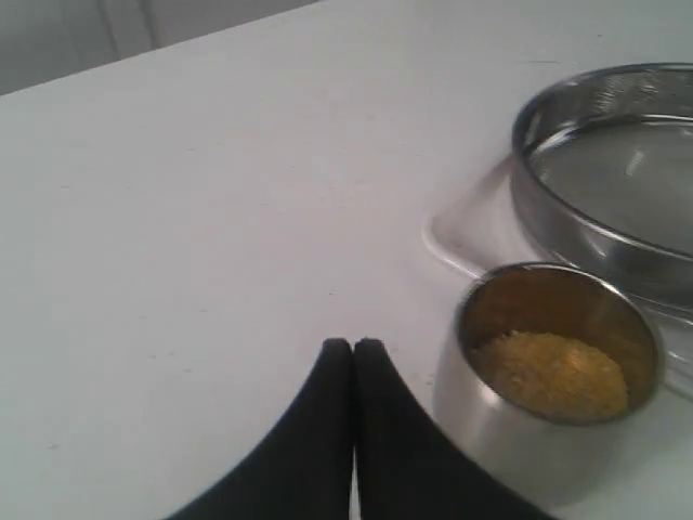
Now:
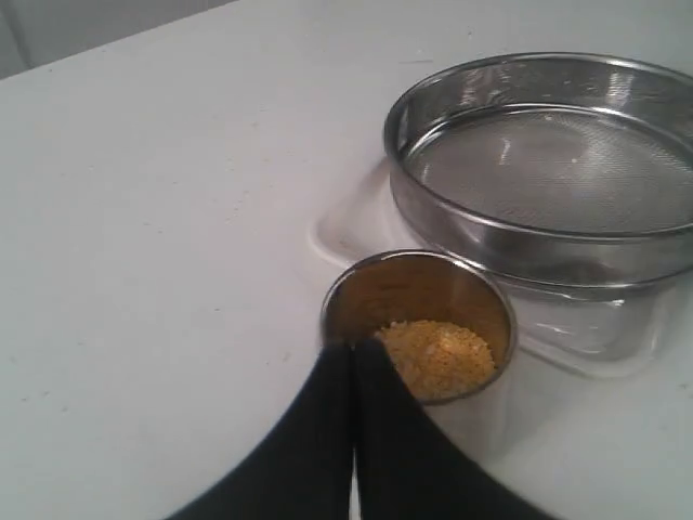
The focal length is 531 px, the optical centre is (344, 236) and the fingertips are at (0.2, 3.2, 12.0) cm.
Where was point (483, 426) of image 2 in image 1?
[611, 453]
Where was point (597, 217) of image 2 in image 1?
out of view
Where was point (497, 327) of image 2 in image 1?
[639, 356]
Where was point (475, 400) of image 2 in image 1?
[615, 428]
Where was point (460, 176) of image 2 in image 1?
[586, 185]
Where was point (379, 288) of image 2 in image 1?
[508, 298]
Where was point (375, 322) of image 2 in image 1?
[495, 329]
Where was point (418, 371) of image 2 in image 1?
[542, 384]
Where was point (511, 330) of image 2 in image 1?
[658, 363]
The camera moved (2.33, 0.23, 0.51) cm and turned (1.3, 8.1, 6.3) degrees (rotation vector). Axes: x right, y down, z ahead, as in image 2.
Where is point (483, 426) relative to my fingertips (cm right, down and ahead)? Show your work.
In image 1: (611, 453)
Lens distortion: small
Without the rotation = (611, 453) rotated by (-1.3, -8.1, -6.3) degrees = (546, 428)
Disparity in x = 546 − 483 = 63 px
Pixels from centre = 546 − 344 = 202 px
Depth = (focal length × move right − pixels from centre × move ahead) / disparity = (531 × 2.33 − 202 × 0.51) / 63 = (1237.23 − 103.02) / 63 = 1134.21 / 63 = 18.0 cm
Right of the camera = (x − centre x) × depth / focal length = (483 − 344) × 18.0 / 531 = 4.7 cm
Down from the camera = (y − centre y) × depth / focal length = (426 − 236) × 18.0 / 531 = 6.4 cm
Offset = (right, down, depth) − fingertips = (4.7, 6.4, 18.0) − (0.2, 3.2, 12.0) = (4.5, 3.2, 6.0) cm
Between the fingers? no
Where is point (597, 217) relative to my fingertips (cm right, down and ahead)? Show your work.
In image 1: out of view, so can't triangulate
Depth ≈ 32.4 cm
Right of the camera ≈ 15.2 cm
Down from the camera ≈ -1.1 cm
Offset = (right, down, depth) − fingertips = (15.2, -1.1, 32.4) − (0.2, 3.2, 12.0) = (15.0, -4.3, 20.4) cm
Between the fingers? no
